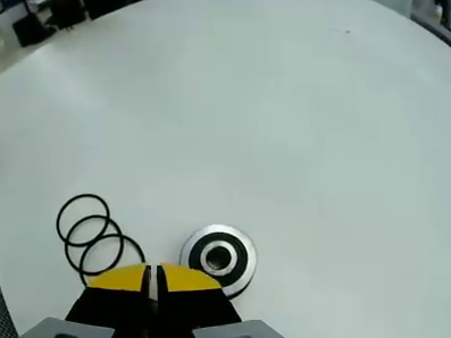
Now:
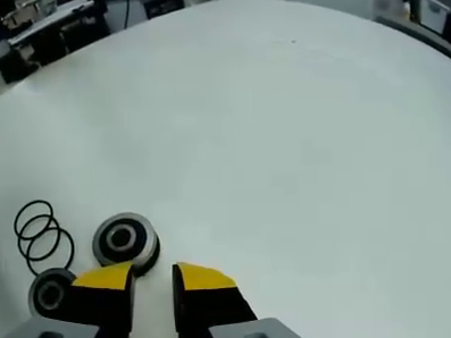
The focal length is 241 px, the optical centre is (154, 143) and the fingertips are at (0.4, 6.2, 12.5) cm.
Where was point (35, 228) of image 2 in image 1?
[86, 233]
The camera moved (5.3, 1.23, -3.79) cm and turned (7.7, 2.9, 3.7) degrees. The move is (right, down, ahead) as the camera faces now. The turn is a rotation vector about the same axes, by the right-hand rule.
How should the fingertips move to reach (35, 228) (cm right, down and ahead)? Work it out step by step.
Same point in image 1: (86, 233)
Lens distortion: too large to triangulate
Depth by eye ≈ 18.2 cm
Right of the camera ≈ -10.3 cm
Down from the camera ≈ 7.4 cm
Offset = (right, down, depth) - fingertips = (-10.3, 7.4, 18.2) - (0.4, 6.2, 12.5) = (-10.7, 1.2, 5.7) cm
Would the fingertips close on that exact spot? no
